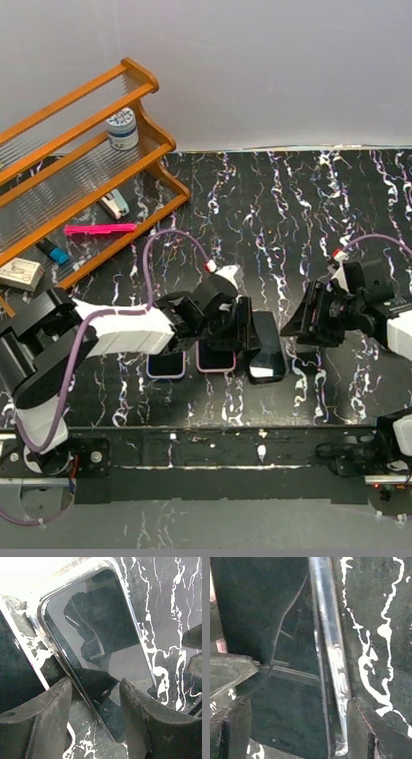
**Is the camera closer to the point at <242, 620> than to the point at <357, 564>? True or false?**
False.

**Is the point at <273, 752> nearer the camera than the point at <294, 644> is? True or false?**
False.

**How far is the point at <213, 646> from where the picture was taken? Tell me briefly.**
24.4 centimetres.

